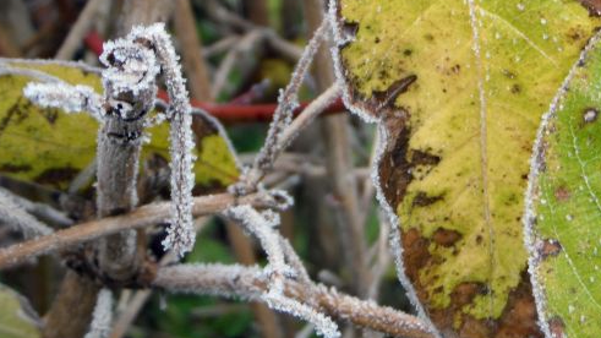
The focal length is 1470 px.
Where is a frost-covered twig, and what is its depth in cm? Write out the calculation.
Position in the image: (121, 146)
Endpoints: (114, 278), (136, 31)
Apparent size = √((136 − 114)² + (278 − 31)²) = 248 px
True size ≈ 3.0 cm
Distance from the camera = focal length × true size / apparent size = 1470 × 3.0 / 248 = 17.8 cm
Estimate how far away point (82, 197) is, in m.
0.210
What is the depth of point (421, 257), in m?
0.168
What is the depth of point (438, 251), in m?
0.169
